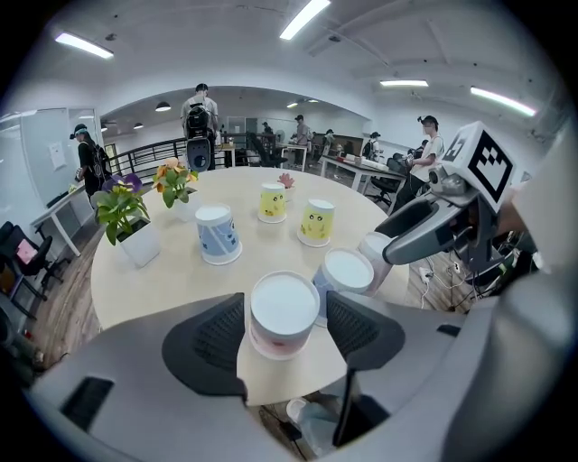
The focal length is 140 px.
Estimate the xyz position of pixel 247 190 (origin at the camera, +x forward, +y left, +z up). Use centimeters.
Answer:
(48.7, 14.9, 13.9)

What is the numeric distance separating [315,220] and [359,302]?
0.614ft

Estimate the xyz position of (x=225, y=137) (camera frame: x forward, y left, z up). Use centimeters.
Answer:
(267.9, 144.1, 212.0)

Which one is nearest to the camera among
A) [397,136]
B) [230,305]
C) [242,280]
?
[230,305]

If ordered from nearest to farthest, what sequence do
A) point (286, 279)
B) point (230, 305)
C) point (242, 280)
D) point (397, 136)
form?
point (230, 305)
point (286, 279)
point (242, 280)
point (397, 136)

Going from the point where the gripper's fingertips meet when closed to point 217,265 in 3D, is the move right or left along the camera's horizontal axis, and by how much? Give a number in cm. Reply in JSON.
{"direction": "left", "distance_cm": 12.4}

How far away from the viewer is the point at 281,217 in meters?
0.328

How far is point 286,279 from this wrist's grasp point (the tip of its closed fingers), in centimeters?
1.8

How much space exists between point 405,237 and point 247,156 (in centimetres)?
385.3

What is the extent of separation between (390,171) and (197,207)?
2217mm

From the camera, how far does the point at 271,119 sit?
12.200 feet

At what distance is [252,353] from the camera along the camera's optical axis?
0.116m

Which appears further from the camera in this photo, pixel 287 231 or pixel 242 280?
pixel 287 231

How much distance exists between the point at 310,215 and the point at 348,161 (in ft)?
5.372

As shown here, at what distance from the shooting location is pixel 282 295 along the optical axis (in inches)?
3.62

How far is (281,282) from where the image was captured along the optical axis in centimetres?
9.9

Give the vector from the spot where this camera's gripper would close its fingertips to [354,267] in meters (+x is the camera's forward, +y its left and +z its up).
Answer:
(0.021, -0.062, 0.012)

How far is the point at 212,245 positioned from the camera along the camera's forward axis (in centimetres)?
19.1

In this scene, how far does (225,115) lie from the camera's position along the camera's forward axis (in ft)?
10.690

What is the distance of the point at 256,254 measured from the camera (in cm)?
23.9

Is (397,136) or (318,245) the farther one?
(397,136)

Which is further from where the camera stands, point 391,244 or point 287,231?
point 287,231

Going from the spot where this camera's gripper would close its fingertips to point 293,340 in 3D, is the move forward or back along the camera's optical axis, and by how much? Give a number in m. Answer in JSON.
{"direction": "back", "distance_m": 0.029}

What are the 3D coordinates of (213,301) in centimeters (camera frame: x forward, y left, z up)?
(6.9, 4.3, -4.3)

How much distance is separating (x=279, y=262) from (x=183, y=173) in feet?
0.891

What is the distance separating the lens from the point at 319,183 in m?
0.655

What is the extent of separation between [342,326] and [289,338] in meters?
0.037
